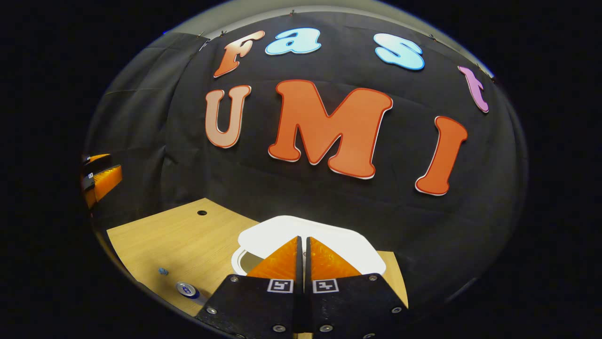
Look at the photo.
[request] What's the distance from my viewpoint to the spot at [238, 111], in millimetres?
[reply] 469
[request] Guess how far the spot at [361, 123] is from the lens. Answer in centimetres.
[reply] 35.1
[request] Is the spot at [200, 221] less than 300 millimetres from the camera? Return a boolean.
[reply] False
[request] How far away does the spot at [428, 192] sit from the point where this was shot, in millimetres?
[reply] 345
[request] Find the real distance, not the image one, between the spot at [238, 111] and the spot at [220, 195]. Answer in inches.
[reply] 19.0
